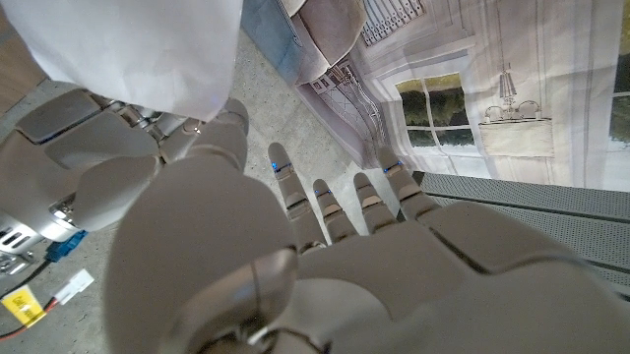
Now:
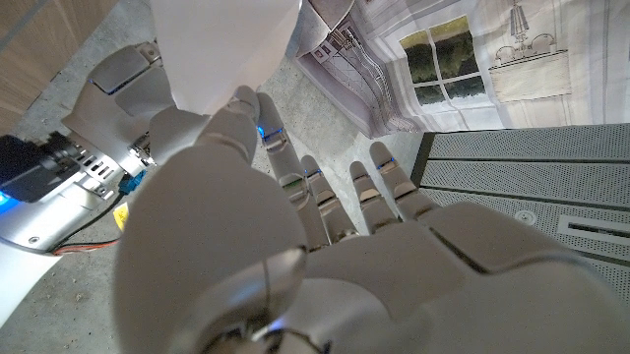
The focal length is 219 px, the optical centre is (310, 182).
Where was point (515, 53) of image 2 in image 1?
[503, 114]
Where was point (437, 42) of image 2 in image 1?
[431, 92]
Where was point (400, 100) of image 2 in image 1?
[392, 139]
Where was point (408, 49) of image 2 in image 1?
[403, 93]
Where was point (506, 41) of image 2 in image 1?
[495, 102]
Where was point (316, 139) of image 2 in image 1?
[309, 164]
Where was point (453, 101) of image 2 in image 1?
[443, 147]
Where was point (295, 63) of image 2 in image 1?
[294, 90]
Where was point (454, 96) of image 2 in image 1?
[444, 143]
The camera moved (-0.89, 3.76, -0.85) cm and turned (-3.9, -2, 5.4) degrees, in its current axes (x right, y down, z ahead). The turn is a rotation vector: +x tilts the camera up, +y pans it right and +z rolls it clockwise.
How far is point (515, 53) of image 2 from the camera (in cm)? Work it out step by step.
Same point in image 1: (503, 114)
Lens distortion: small, but non-square pixels can throw off triangulation
Depth by eye: about 42.8 cm
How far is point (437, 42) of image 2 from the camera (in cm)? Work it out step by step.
Same point in image 1: (431, 92)
Lens distortion: small, but non-square pixels can throw off triangulation
Depth by eye: about 50.5 cm
